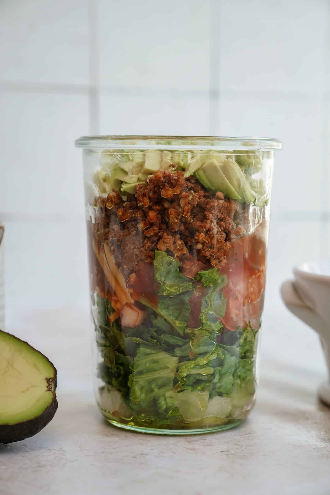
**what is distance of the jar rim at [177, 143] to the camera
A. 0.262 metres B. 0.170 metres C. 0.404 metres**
C. 0.404 metres

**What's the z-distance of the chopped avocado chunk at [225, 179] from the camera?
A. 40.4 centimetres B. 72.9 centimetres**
A. 40.4 centimetres

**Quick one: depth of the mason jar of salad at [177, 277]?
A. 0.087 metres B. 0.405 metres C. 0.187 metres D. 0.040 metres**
B. 0.405 metres

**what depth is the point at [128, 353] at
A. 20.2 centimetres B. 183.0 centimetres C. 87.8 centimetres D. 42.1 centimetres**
D. 42.1 centimetres

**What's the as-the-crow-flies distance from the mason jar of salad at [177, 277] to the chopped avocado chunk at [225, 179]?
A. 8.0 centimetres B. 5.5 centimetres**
B. 5.5 centimetres

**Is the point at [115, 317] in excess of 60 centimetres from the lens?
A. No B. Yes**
A. No

